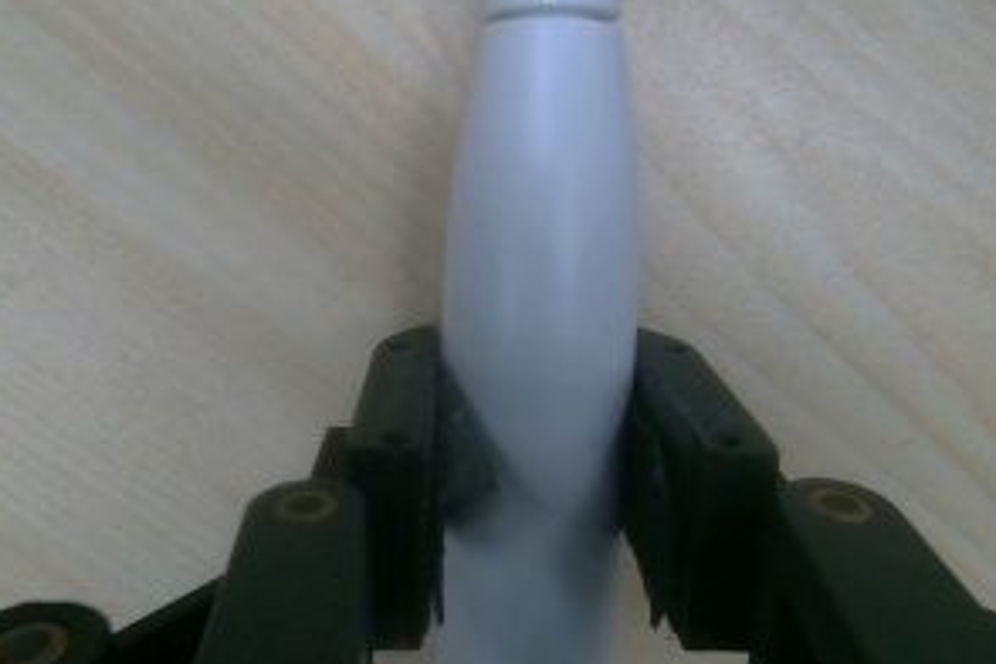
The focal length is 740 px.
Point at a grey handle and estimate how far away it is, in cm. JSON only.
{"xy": [536, 269], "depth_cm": 8.0}
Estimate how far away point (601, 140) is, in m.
0.079
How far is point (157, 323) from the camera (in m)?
0.115
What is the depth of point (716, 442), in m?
0.073
